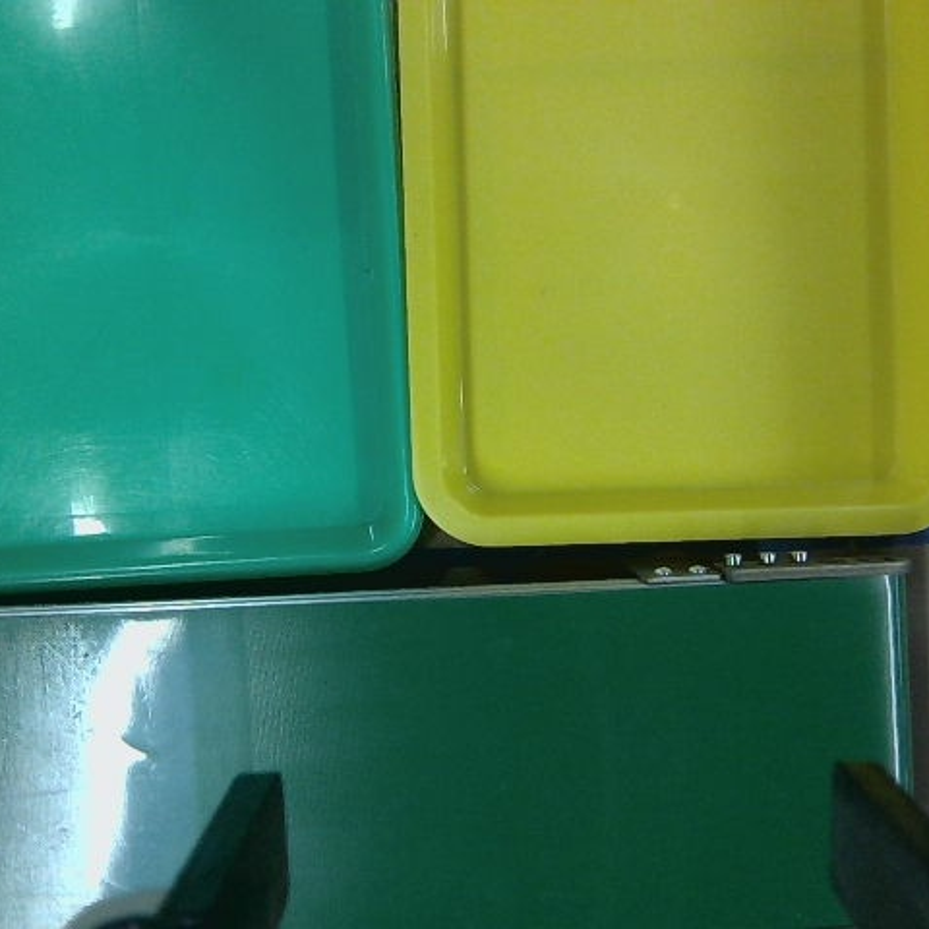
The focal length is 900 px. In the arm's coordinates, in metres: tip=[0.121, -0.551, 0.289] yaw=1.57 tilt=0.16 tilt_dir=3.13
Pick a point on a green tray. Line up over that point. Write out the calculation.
Green tray: pixel (136, 202)
Spot straight below the gripper: (516, 626)
Gap right in the picture ≈ -0.183 m
Gap up in the picture ≈ 0.206 m
Picture right, in the arm's axes = (cos(yaw), sin(yaw)) = (cos(1.57), sin(1.57)) = (0.001, 1.000)
Picture up, in the arm's axes = (-sin(yaw), cos(yaw)) = (-1.000, 0.001)
Move = gap right × picture right + gap up × picture up = -0.183 × (0.001, 1.000) + 0.206 × (-1.000, 0.001) = (-0.206, -0.183) m
Target = tip + move = (0.121, -0.551) + (-0.206, -0.183) = (-0.085, -0.734) m
Distance to move = √((-0.206)² + (-0.183)²) = 0.276 m
Lined up before the move (within 0.02 m)? 0.276 ≥ 0.02, so no
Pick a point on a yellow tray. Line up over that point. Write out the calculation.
Yellow tray: pixel (686, 211)
Spot straight below the gripper: (516, 626)
Gap right in the picture ≈ 0.090 m
Gap up in the picture ≈ 0.196 m
Picture right, in the arm's axes = (cos(yaw), sin(yaw)) = (cos(1.57), sin(1.57)) = (0.001, 1.000)
Picture up, in the arm's axes = (-sin(yaw), cos(yaw)) = (-1.000, 0.001)
Move = gap right × picture right + gap up × picture up = 0.090 × (0.001, 1.000) + 0.196 × (-1.000, 0.001) = (-0.196, 0.090) m
Target = tip + move = (0.121, -0.551) + (-0.196, 0.090) = (-0.075, -0.461) m
Distance to move = √((-0.196)² + 0.090²) = 0.216 m
Lined up before the move (within 0.02 m)? 0.216 ≥ 0.02, so no
